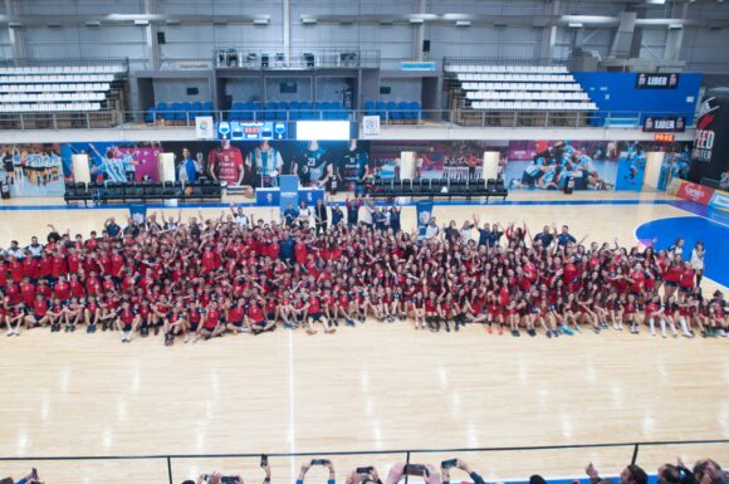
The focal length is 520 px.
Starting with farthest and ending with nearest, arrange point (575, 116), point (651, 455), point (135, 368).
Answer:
point (575, 116) > point (135, 368) > point (651, 455)

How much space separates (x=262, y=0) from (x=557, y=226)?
67.9 feet

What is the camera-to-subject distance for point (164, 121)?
25.2m

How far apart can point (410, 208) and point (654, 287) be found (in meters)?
12.6

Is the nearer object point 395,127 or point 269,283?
point 269,283

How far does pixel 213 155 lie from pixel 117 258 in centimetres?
1433

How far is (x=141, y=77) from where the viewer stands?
27814 millimetres

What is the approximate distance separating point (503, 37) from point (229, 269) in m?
26.2

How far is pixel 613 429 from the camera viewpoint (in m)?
9.06

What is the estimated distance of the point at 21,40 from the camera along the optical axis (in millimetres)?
28732

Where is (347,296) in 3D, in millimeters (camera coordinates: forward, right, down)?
(12888, -437, 1323)

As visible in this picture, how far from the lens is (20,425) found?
827 cm

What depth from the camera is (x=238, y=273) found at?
1315 centimetres

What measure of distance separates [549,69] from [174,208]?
21861mm

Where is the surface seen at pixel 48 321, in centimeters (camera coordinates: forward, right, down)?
(1193, -750, 188)

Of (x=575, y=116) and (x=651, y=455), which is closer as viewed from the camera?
(x=651, y=455)

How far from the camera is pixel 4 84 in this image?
1024 inches

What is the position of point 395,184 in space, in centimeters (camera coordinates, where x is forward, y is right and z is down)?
(2574, 145, -282)

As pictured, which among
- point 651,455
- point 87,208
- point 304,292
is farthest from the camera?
point 87,208

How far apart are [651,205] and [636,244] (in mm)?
7894

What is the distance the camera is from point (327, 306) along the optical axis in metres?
12.7

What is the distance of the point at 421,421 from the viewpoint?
895 cm

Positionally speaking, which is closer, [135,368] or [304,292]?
[135,368]
